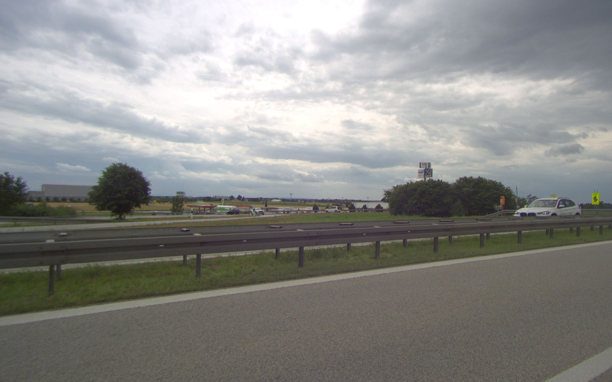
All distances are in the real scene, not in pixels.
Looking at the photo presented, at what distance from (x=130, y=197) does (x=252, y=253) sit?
144ft

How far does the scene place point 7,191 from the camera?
176 ft

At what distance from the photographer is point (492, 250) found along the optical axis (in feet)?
27.9

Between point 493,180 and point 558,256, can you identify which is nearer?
point 558,256

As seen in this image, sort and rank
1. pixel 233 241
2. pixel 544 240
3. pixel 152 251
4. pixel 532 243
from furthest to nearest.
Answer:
pixel 544 240 → pixel 532 243 → pixel 233 241 → pixel 152 251

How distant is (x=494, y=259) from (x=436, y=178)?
42.3m

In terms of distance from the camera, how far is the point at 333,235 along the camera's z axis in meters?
6.72

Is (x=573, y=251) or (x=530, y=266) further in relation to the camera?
(x=573, y=251)

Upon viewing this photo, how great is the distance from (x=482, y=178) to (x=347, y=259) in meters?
49.4

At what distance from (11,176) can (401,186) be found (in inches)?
2456

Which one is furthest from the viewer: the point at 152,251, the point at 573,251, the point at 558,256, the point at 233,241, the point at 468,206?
the point at 468,206

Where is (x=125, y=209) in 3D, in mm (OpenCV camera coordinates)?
(-24773, 2438, 45986)

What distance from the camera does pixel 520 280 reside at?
5601mm

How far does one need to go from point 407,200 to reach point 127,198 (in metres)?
39.1

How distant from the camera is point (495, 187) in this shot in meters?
47.7

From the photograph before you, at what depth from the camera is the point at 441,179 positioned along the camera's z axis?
47341 millimetres

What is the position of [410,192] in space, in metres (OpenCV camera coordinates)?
(16.12, 0.26, 50.23)

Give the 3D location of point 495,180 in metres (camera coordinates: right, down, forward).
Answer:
(28.22, -1.45, 48.34)

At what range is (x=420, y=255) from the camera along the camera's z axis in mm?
7507

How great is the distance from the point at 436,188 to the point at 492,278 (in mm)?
43578

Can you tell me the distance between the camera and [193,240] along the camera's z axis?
533 centimetres

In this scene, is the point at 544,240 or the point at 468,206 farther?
the point at 468,206

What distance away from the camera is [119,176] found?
4363cm
